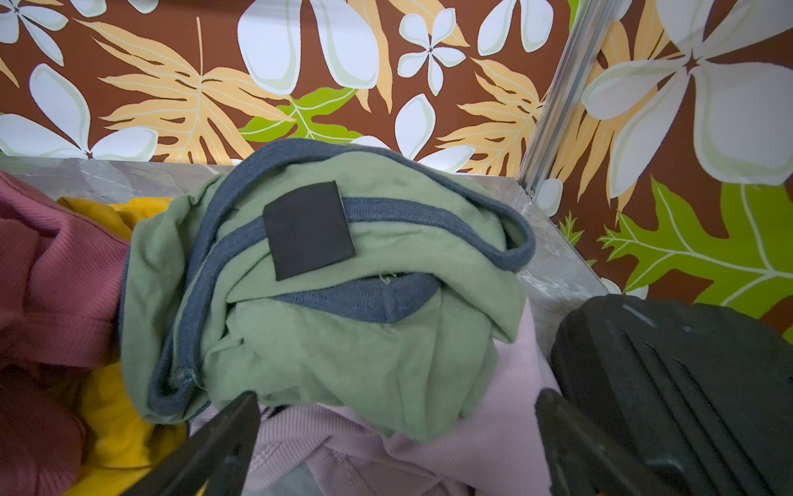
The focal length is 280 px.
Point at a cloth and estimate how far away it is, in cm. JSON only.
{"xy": [320, 336], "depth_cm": 12.1}
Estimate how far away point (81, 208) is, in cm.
18.4
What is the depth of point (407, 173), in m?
0.176
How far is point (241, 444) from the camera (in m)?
0.085
